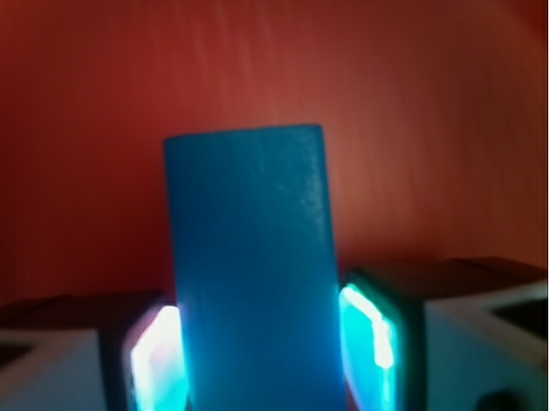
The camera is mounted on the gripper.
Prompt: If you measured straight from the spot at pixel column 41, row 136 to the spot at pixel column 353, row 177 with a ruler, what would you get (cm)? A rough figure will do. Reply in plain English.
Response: The segment joining the spot at pixel column 41, row 136 and the spot at pixel column 353, row 177 has a length of 10 cm.

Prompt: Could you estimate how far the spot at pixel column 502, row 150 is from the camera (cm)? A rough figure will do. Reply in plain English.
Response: In this image, the depth of the spot at pixel column 502, row 150 is roughly 8 cm.

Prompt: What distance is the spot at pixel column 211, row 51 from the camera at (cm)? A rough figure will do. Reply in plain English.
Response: The distance from the camera to the spot at pixel column 211, row 51 is 8 cm.

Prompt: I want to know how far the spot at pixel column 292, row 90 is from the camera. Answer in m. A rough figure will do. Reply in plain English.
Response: The spot at pixel column 292, row 90 lies at roughly 0.08 m from the camera.

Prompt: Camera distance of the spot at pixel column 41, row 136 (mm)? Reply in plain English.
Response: From the lens, the spot at pixel column 41, row 136 is about 82 mm away.

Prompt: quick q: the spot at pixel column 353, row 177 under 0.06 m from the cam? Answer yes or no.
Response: no

